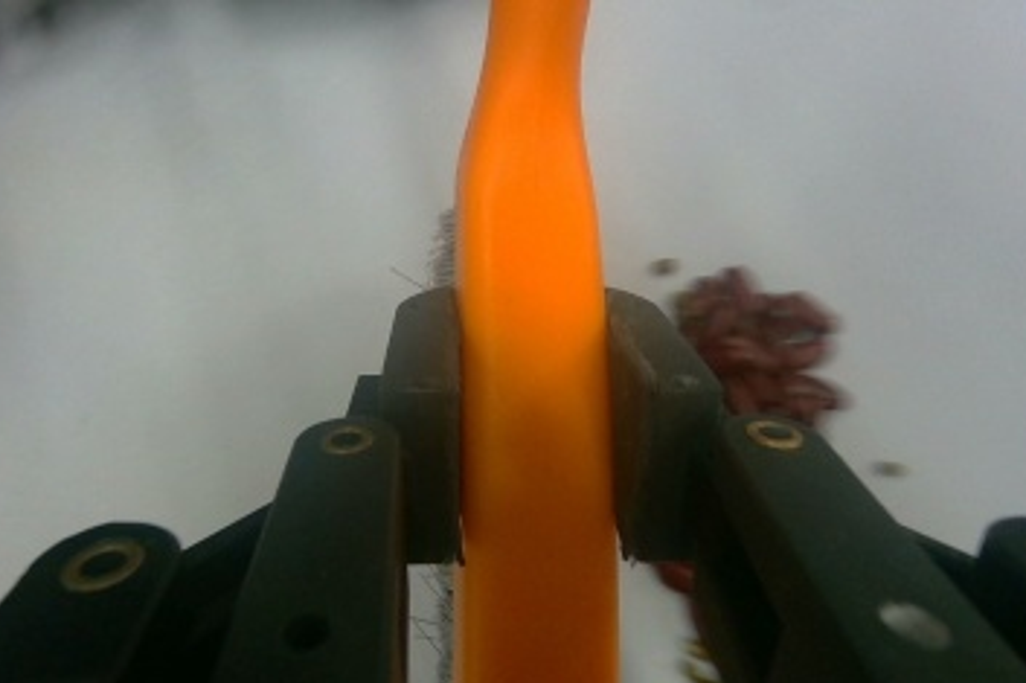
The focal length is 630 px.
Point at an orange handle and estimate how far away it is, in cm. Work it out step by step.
Pixel: (539, 574)
Edge pixels: (463, 348), (603, 348)
Span in pixels = 603 - 463 = 140 px
Actual span ≈ 2.0 cm
Depth = focal length * actual span / span in pixels = 630 * 2.0 / 140 = 9.0 cm
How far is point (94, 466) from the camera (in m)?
0.190
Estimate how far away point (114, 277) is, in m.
0.206
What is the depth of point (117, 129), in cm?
22.2
